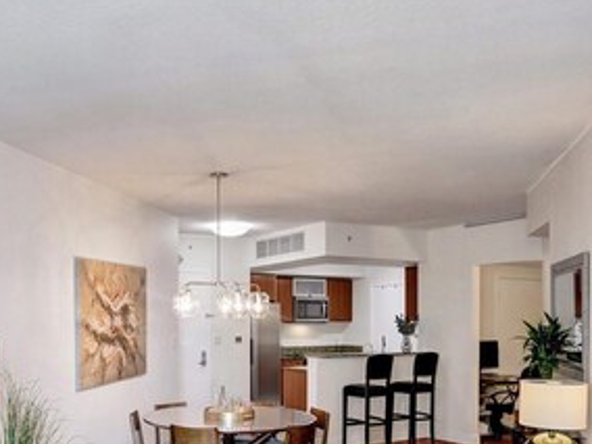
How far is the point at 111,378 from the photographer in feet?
18.1

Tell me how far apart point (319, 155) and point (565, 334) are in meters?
2.04

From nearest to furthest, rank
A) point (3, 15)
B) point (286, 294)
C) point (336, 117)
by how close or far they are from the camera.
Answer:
point (3, 15)
point (336, 117)
point (286, 294)

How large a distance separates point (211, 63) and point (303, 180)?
252 cm

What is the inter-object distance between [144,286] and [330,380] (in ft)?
8.12

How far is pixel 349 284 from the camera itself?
10.1 m

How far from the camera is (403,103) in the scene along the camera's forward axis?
152 inches

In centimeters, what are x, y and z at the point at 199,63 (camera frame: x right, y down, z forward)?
(-44, -69, 313)

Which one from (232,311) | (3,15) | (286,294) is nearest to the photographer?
(3,15)

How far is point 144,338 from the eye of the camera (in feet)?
20.6

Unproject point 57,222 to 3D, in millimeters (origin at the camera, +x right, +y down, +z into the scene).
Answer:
(-1754, -6, 4870)

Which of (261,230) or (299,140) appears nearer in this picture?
(299,140)

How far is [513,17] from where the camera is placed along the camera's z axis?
290 cm

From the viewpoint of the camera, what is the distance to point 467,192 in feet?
21.1

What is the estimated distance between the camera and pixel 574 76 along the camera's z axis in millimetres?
3588

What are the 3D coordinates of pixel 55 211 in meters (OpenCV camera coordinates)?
(-1.76, -0.08, 4.85)

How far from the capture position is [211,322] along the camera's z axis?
8407 mm

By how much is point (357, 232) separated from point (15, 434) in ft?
16.6

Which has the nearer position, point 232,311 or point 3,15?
point 3,15

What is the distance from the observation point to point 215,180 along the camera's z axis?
548 cm

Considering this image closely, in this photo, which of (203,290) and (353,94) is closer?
(353,94)

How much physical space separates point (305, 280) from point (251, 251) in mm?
1132

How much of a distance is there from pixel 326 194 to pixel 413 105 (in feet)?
7.87
